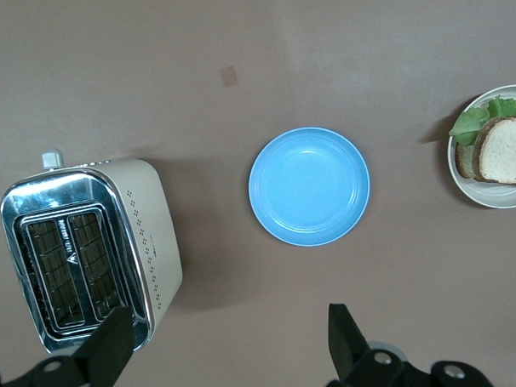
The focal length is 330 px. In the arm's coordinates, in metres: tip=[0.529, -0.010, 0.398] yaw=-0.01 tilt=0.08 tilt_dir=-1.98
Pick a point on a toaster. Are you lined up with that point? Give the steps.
Toaster: pixel (89, 227)
Spot straight below the gripper: (255, 185)
Offset right in the image ≈ -0.211 m
Offset up in the image ≈ -0.028 m
Image right, in the arm's axes = (cos(yaw), sin(yaw)) = (cos(-0.01), sin(-0.01)) = (1.000, -0.010)
Image up, in the arm's axes = (-sin(yaw), cos(yaw)) = (0.010, 1.000)
Move = offset right · image right + offset up · image up = -0.211 · (1.000, -0.010) + (-0.028) · (0.010, 1.000) = (-0.211, -0.026) m
Target = tip + move = (0.529, -0.010) + (-0.211, -0.026) = (0.318, -0.036) m
Distance to move = √((-0.211)² + (-0.026)²) = 0.213 m
Lined up (within 0.02 m)? 0.213 ≥ 0.02, so no
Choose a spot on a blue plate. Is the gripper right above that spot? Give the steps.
Blue plate: pixel (308, 179)
Spot straight below the gripper: (255, 185)
Offset right in the image ≈ 0.090 m
Offset up in the image ≈ 0.008 m
Image right, in the arm's axes = (cos(yaw), sin(yaw)) = (cos(-0.01), sin(-0.01)) = (1.000, -0.010)
Image up, in the arm's axes = (-sin(yaw), cos(yaw)) = (0.010, 1.000)
Move = offset right · image right + offset up · image up = 0.090 · (1.000, -0.010) + 0.008 · (0.010, 1.000) = (0.090, 0.007) m
Target = tip + move = (0.529, -0.010) + (0.090, 0.007) = (0.619, -0.003) m
Distance to move = √(0.090² + 0.007²) = 0.090 m
Lined up (within 0.02 m)? 0.090 ≥ 0.02, so no
